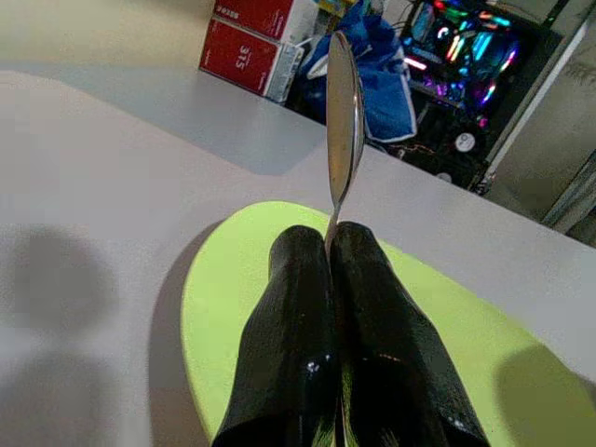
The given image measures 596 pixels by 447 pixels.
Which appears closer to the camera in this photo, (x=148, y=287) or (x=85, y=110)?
(x=148, y=287)

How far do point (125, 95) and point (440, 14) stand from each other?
1080 mm

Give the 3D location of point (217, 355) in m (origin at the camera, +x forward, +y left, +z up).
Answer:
(0.152, 0.032, -0.054)

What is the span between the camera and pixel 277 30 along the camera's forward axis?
2.432 ft

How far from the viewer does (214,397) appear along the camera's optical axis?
13.5 centimetres

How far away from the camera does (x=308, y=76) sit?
75.8cm

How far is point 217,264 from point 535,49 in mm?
1213

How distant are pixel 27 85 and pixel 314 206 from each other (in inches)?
11.40

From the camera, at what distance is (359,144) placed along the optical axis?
10.5cm

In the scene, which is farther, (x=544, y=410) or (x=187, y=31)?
(x=187, y=31)

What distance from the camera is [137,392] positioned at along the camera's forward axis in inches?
5.40

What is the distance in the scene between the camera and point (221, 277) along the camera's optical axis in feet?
0.643

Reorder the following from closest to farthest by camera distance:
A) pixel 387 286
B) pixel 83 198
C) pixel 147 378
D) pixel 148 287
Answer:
pixel 387 286 < pixel 147 378 < pixel 148 287 < pixel 83 198

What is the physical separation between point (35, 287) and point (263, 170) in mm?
250

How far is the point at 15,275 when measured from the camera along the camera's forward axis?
162 mm

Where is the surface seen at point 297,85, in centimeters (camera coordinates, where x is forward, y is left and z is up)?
(81.5, -0.1, 29.1)

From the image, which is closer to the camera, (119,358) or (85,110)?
(119,358)

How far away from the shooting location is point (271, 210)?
0.876ft

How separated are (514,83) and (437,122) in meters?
0.305

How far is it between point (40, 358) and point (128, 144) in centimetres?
22.1

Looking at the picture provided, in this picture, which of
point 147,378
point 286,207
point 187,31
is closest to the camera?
point 147,378

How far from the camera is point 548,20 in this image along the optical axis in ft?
3.452

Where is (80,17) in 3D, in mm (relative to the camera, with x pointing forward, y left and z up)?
(494, 283, 266)
